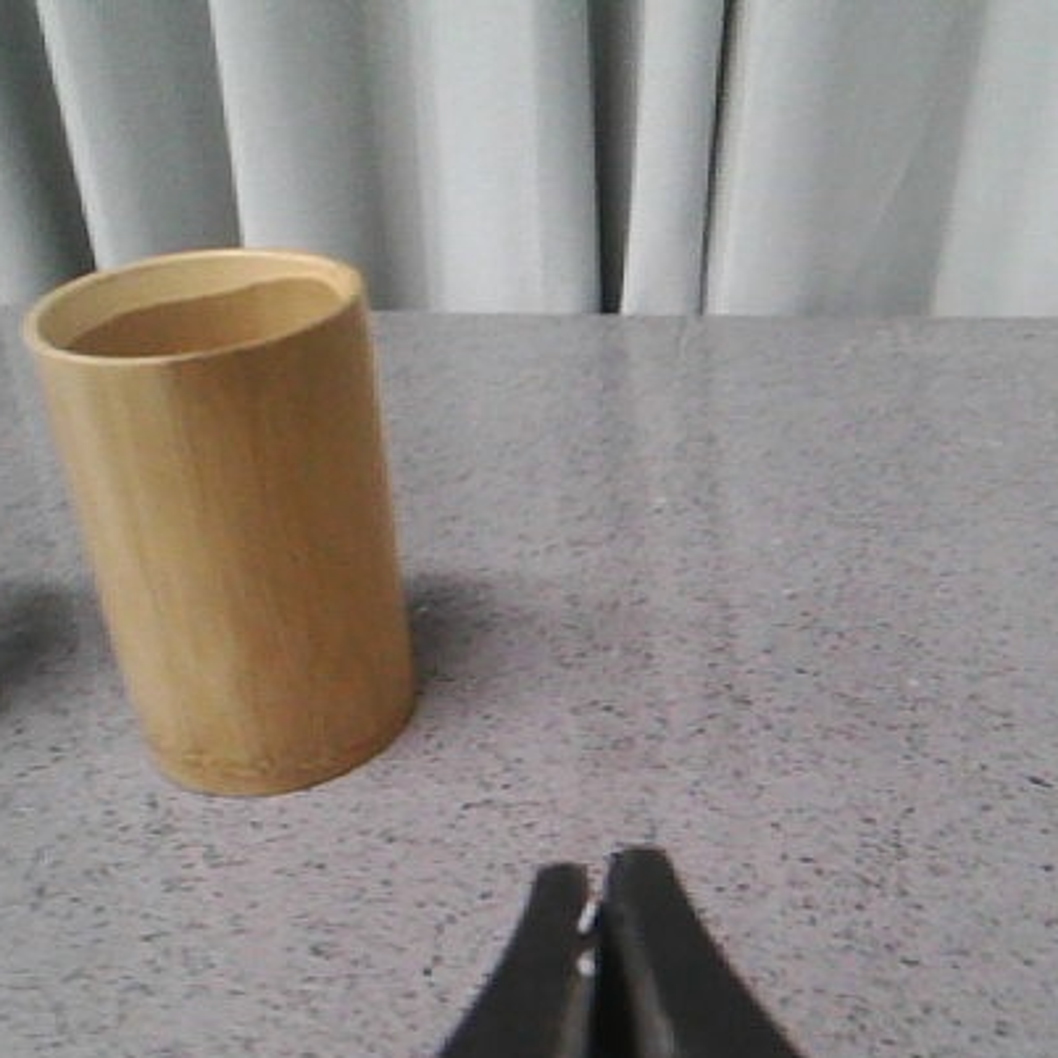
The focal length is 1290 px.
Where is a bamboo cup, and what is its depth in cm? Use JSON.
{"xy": [209, 375], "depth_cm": 29.1}
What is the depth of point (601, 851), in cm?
33.5
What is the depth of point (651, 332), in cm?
64.5
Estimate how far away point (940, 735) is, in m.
0.371
